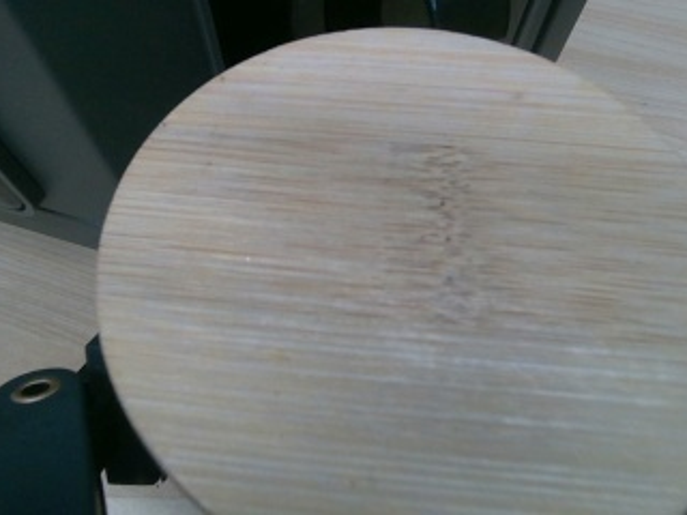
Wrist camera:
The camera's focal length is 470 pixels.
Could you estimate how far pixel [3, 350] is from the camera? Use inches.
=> The estimated depth of pixel [3, 350] from the camera is 6 inches.
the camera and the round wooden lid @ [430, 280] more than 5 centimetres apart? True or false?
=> true
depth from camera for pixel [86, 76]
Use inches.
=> Pixel [86, 76] sits 3 inches from the camera.
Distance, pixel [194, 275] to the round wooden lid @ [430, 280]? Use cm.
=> The distance from pixel [194, 275] to the round wooden lid @ [430, 280] is 3 centimetres.
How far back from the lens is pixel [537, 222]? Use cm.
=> Measured from the camera, pixel [537, 222] is 7 centimetres away.
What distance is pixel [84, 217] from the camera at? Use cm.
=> The depth of pixel [84, 217] is 13 centimetres.
